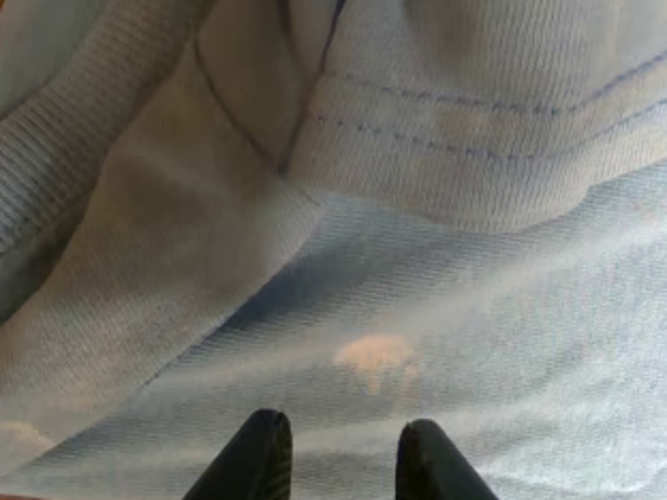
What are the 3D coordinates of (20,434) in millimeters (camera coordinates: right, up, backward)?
(-57, -33, -129)

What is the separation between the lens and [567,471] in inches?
5.93

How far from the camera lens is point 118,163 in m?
0.111

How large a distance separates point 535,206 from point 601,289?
42 mm

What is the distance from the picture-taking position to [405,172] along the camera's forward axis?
0.323 ft

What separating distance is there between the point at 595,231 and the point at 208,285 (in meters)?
0.069

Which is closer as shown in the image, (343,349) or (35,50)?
(35,50)

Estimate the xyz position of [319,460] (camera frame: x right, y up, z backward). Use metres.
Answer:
(-0.003, -0.044, -0.150)

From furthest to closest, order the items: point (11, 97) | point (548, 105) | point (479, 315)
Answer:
point (479, 315), point (11, 97), point (548, 105)

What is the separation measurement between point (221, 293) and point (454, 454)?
0.165ft

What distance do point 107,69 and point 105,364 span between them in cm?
4.9

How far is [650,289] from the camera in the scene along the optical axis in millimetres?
133

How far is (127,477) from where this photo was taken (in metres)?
0.149

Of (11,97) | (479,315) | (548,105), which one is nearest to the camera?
(548,105)

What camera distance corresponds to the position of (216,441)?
146mm

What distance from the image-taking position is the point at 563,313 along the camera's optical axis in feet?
0.441

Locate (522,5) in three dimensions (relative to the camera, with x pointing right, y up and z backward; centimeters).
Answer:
(2.4, 3.1, -8.5)

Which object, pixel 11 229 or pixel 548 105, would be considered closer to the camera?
pixel 548 105

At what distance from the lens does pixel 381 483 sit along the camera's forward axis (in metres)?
0.153

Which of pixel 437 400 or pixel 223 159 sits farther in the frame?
pixel 437 400

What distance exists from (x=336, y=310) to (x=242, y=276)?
0.079ft

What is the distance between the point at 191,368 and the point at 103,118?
50 millimetres

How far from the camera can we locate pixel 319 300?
0.131 meters
